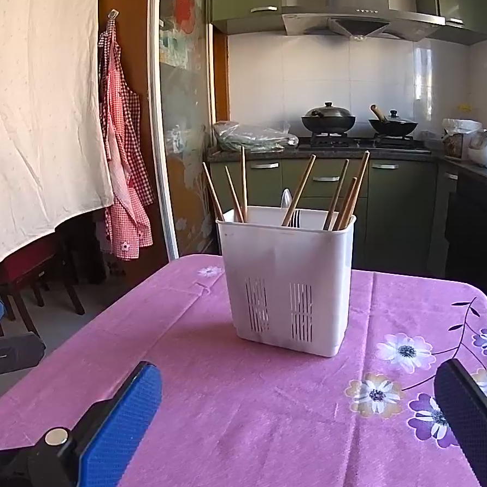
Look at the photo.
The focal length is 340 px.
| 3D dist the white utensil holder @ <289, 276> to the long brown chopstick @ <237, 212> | 0.11m. |
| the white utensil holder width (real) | 0.14m. |
